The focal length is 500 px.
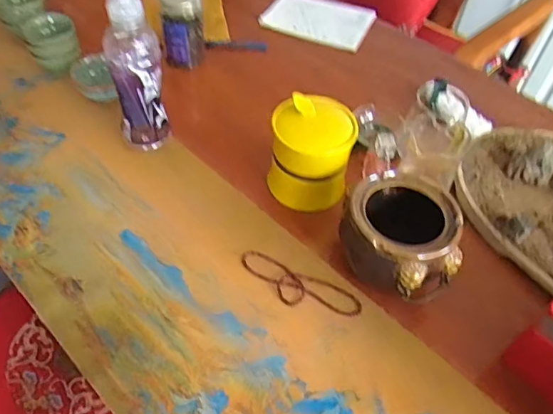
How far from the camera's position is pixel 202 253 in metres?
0.625

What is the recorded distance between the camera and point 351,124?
63.2 cm

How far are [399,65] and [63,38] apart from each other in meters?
0.574

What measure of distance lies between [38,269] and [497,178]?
62.0cm

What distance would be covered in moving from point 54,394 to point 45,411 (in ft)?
0.088

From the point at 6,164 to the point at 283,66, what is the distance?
1.621ft

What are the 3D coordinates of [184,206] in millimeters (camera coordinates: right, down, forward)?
(-125, -1, 668)

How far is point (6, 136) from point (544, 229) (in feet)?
2.534

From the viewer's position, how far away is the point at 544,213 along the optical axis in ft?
2.244

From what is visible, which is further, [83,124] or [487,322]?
[83,124]

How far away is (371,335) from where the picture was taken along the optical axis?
56.6cm

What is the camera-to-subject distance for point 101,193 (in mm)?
674

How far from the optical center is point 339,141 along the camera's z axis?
625 mm

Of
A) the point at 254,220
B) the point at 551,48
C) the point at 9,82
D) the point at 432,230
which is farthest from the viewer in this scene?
the point at 551,48

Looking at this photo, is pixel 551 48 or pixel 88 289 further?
pixel 551 48

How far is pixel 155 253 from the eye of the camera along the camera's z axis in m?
0.621

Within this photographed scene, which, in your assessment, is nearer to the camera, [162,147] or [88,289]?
[88,289]

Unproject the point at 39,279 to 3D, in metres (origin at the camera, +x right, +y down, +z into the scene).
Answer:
(-0.284, 0.087, 0.590)

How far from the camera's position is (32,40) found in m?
0.779

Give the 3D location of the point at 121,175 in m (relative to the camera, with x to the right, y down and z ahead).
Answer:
(-0.218, -0.045, 0.694)

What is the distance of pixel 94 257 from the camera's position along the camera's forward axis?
616mm

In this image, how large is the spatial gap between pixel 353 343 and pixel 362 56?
573 millimetres

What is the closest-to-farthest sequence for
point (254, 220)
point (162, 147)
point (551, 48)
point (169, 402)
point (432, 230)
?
point (169, 402)
point (432, 230)
point (254, 220)
point (162, 147)
point (551, 48)
